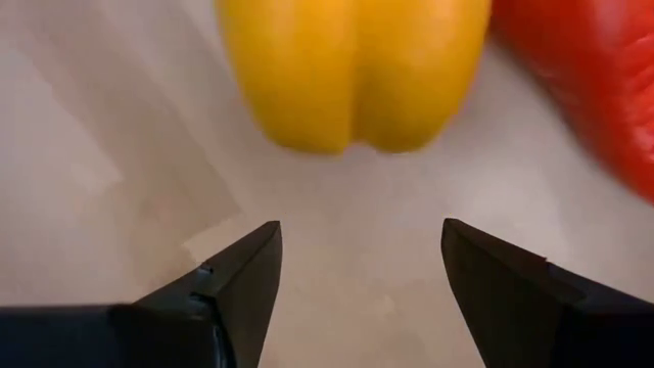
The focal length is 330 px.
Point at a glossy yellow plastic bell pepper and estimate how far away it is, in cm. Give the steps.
Pixel: (355, 66)
Edge pixels: (236, 76), (471, 76)
Span in pixels = 471 - 236 = 235 px
True span: about 6.5 cm
Depth = focal length * true span / span in pixels = 330 * 6.5 / 235 = 9.1 cm
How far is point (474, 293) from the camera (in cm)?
8.5
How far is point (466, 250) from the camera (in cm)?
8.8
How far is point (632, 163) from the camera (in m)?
0.125
